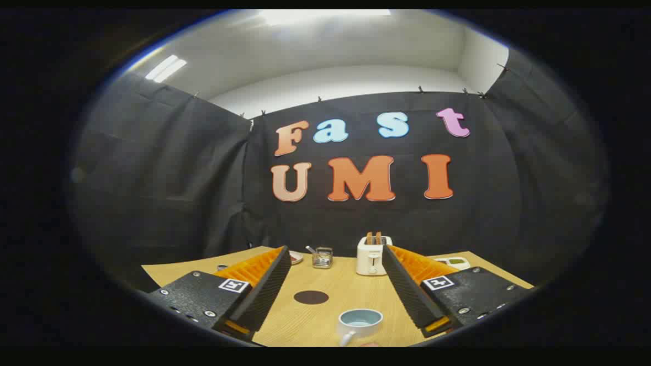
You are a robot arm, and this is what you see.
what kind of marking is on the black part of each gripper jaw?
each one has a small black and white square tag on it.
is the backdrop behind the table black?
yes, it's black
From this vantage point, how far off is the white toaster at x=372, y=254? In centimeters, please. Digits only.
54.7
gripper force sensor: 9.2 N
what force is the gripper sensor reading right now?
the gripper force sensor reads 9.2 N.
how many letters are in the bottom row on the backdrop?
three letters
How far is the spot at x=298, y=273 from the spot at x=416, y=247? In centimeters, please. Digits only.
56.4
